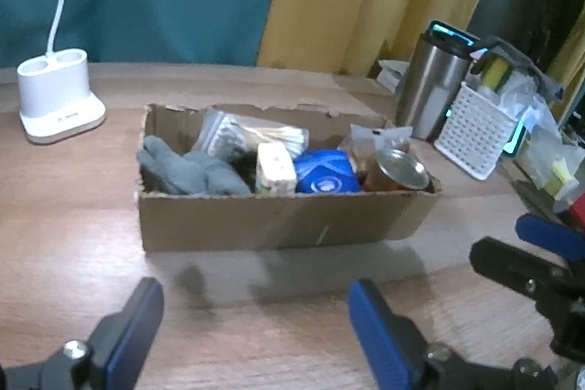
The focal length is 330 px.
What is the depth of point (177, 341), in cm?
20.6
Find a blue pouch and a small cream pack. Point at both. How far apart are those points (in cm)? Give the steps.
Blue pouch: pixel (327, 174), depth ≈ 27.6 cm
Small cream pack: pixel (274, 169), depth ≈ 24.8 cm
Offset in the image plane ≈ 4.6 cm
Depth offset = 27.6 − 24.8 = 2.8 cm
Distance = √(offset in the image plane² + depth offset²) = √(4.6² + 2.8²) = 5.4 cm
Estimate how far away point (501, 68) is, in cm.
34.9
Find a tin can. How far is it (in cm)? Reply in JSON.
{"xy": [400, 169], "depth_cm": 28.0}
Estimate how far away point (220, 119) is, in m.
0.26
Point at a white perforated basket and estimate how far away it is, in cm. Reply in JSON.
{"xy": [478, 133], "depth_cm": 39.0}
